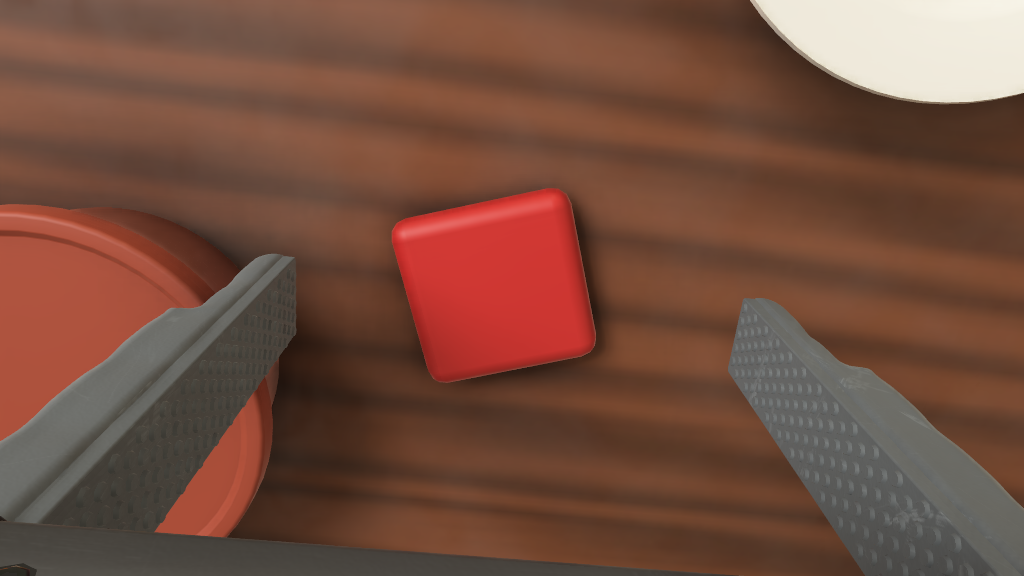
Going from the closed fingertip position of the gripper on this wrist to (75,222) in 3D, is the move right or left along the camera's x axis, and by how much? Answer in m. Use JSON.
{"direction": "left", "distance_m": 0.117}

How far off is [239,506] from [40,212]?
10.0 centimetres

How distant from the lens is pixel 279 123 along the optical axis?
0.227 m

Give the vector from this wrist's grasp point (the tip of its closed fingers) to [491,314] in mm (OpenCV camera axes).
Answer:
(-9, 1, 27)

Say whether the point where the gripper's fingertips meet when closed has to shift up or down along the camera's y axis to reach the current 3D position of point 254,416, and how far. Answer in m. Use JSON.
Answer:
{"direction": "down", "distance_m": 0.029}

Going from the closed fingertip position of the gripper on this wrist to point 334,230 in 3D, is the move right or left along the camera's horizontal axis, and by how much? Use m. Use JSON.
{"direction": "left", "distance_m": 0.062}

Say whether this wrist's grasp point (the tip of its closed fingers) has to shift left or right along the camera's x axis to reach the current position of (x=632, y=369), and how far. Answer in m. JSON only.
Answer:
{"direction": "right", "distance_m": 0.042}

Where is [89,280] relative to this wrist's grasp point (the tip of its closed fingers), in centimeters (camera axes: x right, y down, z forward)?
(-11.7, -1.0, -1.5)

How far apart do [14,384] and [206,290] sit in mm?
63

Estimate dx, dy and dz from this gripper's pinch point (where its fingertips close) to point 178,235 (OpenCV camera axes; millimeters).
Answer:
(-108, -25, 17)

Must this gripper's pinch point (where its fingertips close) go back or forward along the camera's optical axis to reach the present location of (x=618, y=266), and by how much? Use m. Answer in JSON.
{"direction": "forward", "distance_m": 0.035}

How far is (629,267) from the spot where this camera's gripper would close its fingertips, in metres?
0.055

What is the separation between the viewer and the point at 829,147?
230mm

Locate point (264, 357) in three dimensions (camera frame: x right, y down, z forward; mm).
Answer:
(-62, 18, 179)

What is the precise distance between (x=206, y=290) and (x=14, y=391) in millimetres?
65

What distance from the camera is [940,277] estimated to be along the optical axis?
0.246m

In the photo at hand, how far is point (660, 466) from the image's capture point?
0.887ft

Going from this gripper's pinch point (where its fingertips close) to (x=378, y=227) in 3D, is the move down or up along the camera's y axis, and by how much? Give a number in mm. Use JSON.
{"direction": "up", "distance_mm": 28}

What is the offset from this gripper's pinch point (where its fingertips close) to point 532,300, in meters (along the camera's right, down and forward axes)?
(0.005, -0.004, 0.025)

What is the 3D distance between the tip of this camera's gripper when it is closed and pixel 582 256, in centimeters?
4.5
